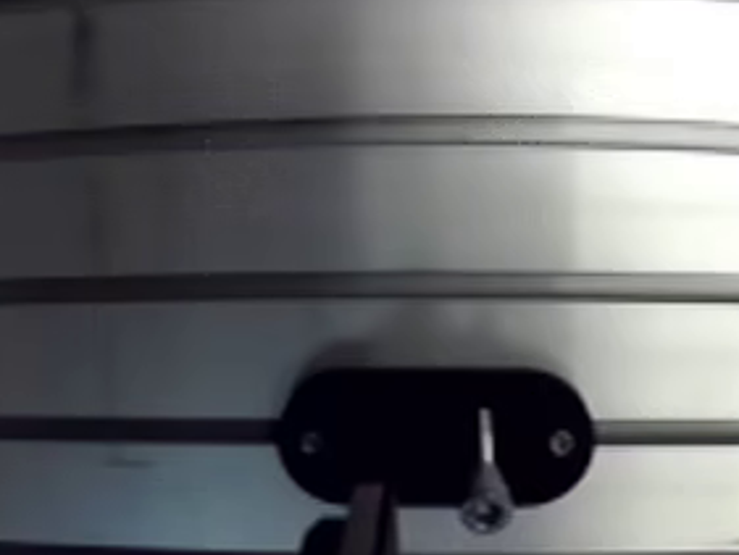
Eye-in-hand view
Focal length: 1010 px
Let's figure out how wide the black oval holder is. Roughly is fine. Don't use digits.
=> Four centimetres
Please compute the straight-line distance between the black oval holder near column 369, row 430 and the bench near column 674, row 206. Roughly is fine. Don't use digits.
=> Twelve centimetres
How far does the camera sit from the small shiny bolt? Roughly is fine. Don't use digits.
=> Thirty centimetres
